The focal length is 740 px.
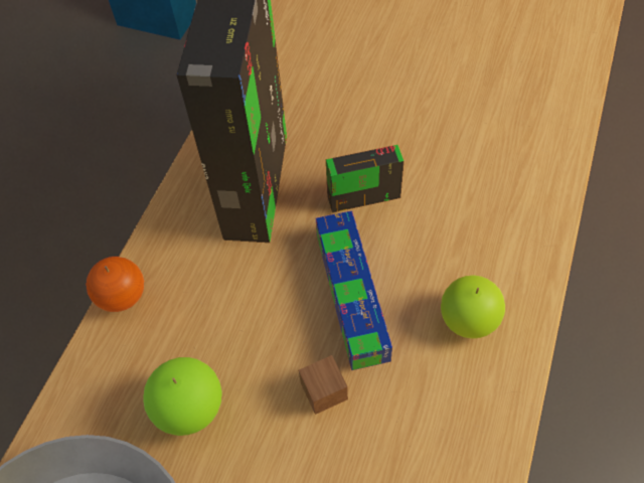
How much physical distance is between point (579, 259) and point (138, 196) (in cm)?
109.6

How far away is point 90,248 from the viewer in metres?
1.81

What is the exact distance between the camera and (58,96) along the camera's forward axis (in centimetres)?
208.1

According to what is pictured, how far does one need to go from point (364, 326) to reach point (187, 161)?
35.3 cm

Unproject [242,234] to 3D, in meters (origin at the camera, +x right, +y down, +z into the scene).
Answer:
(-0.098, -0.008, 0.904)

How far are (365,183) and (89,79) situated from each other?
146.0cm

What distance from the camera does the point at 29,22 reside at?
2.25 metres

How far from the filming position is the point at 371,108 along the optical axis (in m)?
1.03

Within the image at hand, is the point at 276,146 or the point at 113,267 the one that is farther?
the point at 276,146

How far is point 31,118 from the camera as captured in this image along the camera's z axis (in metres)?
2.04

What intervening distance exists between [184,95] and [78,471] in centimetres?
40.0

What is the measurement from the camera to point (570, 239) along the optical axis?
0.90 metres

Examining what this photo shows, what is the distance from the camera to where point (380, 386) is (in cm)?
81.0

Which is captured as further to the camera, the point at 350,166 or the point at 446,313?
the point at 350,166

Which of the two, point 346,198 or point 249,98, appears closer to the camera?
point 249,98

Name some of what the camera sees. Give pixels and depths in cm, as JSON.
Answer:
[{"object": "box", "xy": [353, 291], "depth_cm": 82.9}, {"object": "cube", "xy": [323, 384], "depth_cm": 77.2}]

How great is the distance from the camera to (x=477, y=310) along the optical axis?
2.582 feet

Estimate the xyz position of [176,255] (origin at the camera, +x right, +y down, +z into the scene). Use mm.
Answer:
(-179, 17, 911)
